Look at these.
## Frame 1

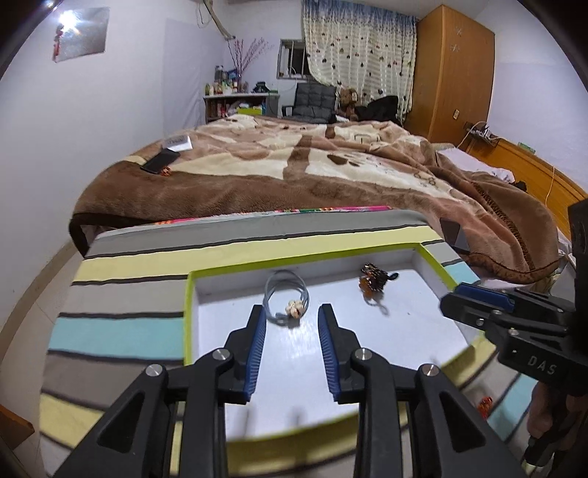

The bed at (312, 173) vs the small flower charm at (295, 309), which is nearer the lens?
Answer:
The small flower charm
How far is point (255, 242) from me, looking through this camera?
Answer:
Approx. 28.7 centimetres
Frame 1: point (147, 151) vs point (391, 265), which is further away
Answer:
Point (147, 151)
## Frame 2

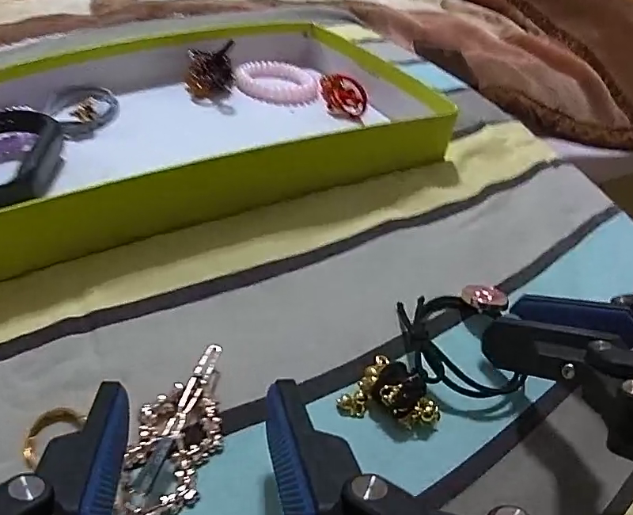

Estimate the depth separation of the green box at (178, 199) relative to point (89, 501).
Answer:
Approx. 11.4 centimetres
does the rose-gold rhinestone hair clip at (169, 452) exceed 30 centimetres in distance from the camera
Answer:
Nope
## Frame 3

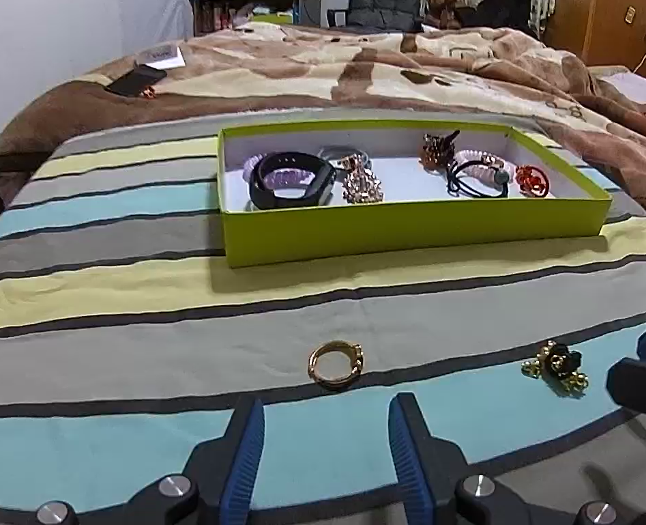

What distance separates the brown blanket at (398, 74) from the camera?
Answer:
Approx. 88.7 centimetres
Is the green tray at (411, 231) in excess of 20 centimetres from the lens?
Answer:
Yep
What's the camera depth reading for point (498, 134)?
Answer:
Approx. 37.5 centimetres
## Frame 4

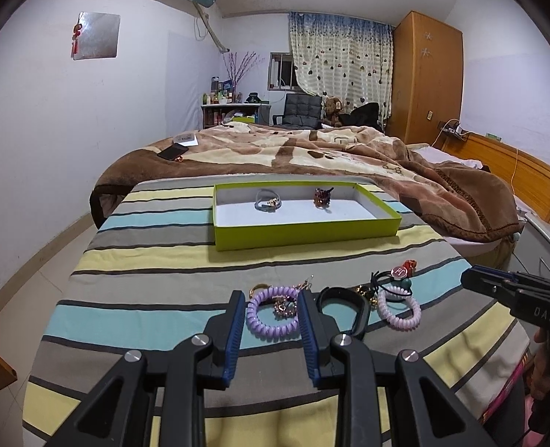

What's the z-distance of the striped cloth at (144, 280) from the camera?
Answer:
Approx. 21.2 centimetres
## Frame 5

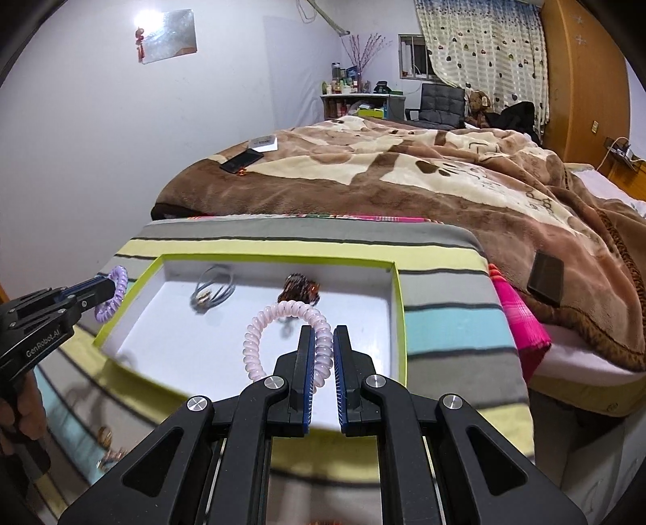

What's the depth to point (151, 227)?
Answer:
Approx. 40.4 centimetres
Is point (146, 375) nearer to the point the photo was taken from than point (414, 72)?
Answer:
Yep
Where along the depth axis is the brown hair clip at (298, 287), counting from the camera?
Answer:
Approx. 22.1 centimetres
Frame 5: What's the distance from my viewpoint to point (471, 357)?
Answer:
Approx. 16.8 centimetres
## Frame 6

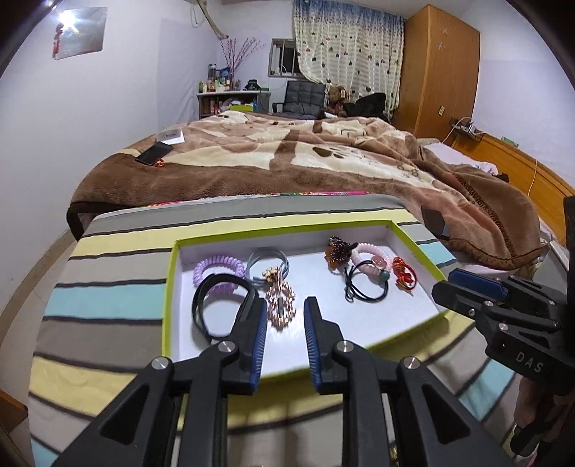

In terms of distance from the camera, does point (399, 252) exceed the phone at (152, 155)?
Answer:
Nope
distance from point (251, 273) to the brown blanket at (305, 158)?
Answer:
Approx. 61.4 centimetres
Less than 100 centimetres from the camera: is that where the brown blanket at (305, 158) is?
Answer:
Yep
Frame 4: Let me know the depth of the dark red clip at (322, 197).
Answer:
Approx. 39.5 centimetres
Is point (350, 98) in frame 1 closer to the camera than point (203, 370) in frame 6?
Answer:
Nope
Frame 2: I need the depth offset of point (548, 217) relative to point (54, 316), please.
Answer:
Approx. 10.4 centimetres
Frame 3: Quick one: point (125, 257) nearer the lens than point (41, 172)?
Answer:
Yep
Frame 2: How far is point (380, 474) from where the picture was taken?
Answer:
Approx. 13.7 centimetres
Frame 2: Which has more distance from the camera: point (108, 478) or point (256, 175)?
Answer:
Point (256, 175)
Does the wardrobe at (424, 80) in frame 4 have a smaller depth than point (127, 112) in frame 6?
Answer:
Nope
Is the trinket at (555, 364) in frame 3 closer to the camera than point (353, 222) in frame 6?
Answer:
Yep
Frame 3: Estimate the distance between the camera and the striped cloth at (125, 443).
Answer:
Approx. 13.7 centimetres
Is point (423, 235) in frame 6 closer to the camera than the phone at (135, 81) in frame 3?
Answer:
Yep
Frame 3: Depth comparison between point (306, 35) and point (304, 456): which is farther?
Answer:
Point (306, 35)
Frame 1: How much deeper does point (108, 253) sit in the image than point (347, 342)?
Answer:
Approx. 16.0 centimetres
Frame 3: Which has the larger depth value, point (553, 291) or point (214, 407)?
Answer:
Point (553, 291)
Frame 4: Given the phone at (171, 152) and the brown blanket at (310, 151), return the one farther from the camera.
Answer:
The brown blanket
